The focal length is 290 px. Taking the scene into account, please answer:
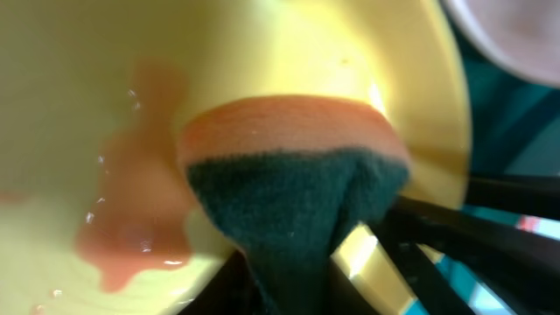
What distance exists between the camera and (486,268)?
0.064 metres

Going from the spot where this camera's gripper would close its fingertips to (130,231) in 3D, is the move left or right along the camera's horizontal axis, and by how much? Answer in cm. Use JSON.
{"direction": "left", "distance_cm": 4.2}

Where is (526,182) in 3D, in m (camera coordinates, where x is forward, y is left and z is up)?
(0.080, -0.070, -0.007)

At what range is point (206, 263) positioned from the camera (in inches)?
3.78

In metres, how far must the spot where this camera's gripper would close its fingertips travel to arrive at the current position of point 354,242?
0.031

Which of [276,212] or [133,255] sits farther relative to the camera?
[133,255]

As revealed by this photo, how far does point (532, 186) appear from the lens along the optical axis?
0.078 metres

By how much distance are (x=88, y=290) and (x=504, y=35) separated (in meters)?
0.145

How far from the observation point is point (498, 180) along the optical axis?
83 mm

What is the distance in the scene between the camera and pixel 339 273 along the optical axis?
7.1cm

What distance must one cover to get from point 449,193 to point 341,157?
0.047m

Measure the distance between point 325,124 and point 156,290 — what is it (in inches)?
3.10

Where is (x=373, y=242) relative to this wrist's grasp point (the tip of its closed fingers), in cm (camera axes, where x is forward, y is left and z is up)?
(1.4, -3.7, 0.1)

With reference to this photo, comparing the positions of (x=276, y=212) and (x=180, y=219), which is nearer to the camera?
(x=276, y=212)

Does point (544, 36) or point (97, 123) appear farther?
point (544, 36)

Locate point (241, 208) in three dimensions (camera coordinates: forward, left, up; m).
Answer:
(0.062, 0.009, -0.011)

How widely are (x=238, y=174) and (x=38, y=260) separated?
6.5cm

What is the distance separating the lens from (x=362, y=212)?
6.8cm

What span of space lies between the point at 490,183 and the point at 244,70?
0.078m

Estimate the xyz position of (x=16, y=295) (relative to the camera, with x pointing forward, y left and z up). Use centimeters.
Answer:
(8.2, 7.7, -4.0)

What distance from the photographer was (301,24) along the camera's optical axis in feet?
0.218

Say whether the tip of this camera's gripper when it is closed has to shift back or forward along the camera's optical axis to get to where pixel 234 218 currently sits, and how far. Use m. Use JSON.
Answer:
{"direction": "back", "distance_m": 0.033}

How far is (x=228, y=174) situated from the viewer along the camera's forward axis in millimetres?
61

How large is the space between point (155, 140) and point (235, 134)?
0.071 feet

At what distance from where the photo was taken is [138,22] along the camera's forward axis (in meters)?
0.058
